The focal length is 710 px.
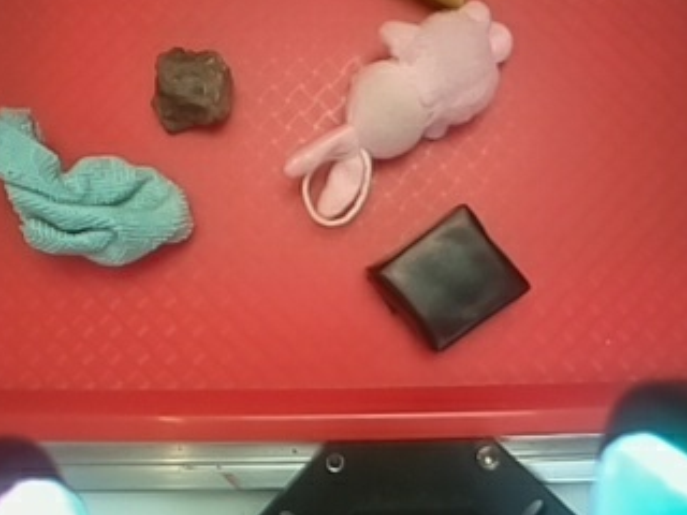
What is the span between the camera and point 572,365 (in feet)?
0.942

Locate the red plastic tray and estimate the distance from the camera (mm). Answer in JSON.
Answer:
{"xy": [338, 376], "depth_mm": 288}

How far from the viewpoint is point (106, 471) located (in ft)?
0.950

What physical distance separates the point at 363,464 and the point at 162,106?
0.525ft

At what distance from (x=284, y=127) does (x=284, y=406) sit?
11.3 centimetres

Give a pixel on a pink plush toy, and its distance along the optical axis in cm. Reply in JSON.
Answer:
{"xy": [421, 86], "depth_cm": 25.7}

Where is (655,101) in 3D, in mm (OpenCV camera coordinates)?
(132, -65, 293)

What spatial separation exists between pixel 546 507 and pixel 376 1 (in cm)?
21.2

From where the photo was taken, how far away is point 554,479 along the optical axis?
11.21 inches

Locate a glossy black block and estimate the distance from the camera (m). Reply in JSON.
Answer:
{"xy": [449, 275], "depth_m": 0.272}

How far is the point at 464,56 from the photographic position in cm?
26.1

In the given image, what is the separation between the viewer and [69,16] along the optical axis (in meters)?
0.298

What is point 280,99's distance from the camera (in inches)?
11.57

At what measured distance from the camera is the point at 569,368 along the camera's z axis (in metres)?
0.287

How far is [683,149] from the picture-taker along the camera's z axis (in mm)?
292

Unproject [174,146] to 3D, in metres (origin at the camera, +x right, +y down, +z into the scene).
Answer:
(-0.070, -0.046, 0.294)

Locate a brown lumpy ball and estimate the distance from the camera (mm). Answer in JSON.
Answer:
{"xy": [192, 86], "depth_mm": 266}

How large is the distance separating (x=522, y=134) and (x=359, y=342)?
10.9 centimetres
